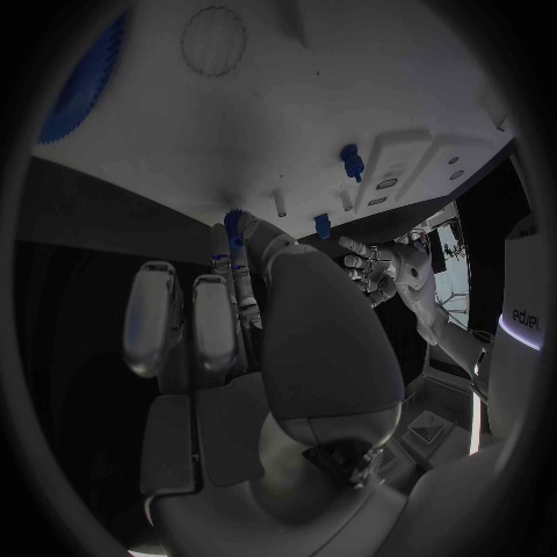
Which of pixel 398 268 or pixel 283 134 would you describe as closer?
pixel 283 134

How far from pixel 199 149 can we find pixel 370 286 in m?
0.351

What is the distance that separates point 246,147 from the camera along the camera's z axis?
0.082 meters

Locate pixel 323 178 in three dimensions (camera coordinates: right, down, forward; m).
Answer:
(0.044, -0.072, 0.127)

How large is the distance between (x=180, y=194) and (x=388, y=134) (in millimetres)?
159

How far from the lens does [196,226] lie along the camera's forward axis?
151 mm

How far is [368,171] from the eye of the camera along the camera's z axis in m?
0.117

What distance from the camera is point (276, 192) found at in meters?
0.133

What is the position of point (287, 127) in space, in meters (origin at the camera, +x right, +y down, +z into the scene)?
(0.007, -0.070, 0.074)

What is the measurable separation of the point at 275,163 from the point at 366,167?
8.7cm

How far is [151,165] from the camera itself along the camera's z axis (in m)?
0.065

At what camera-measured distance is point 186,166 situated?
3.08 inches

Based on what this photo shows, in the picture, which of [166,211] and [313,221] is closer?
[166,211]

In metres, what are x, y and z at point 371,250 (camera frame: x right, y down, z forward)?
(0.196, -0.045, 0.279)

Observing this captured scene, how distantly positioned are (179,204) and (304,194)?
0.379 feet

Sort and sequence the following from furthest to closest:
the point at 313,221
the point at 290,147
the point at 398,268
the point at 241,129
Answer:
the point at 398,268
the point at 313,221
the point at 290,147
the point at 241,129

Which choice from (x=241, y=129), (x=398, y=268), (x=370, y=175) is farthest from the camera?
(x=398, y=268)

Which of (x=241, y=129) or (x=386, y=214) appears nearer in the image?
(x=241, y=129)

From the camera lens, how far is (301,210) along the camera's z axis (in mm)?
179

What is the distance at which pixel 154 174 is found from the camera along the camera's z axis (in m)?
0.072

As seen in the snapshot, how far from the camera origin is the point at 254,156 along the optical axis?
89 mm

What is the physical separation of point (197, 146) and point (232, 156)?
0.022m

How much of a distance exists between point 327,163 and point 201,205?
0.356 ft
